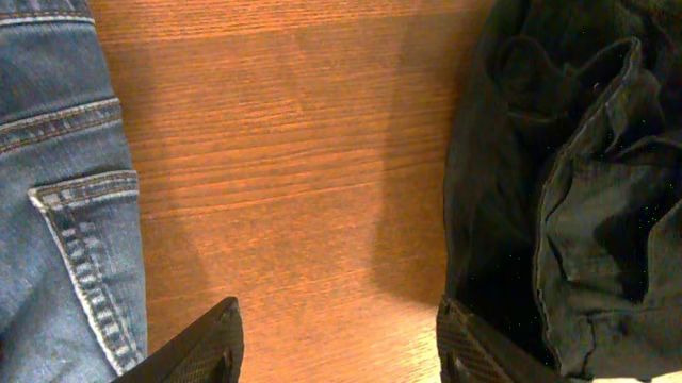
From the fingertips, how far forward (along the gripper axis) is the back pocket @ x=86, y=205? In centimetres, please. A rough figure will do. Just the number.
7
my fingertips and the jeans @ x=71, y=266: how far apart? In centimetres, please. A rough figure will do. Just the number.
13
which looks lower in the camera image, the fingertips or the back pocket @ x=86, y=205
the fingertips
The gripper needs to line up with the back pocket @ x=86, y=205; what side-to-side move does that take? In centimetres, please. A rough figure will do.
left: 12
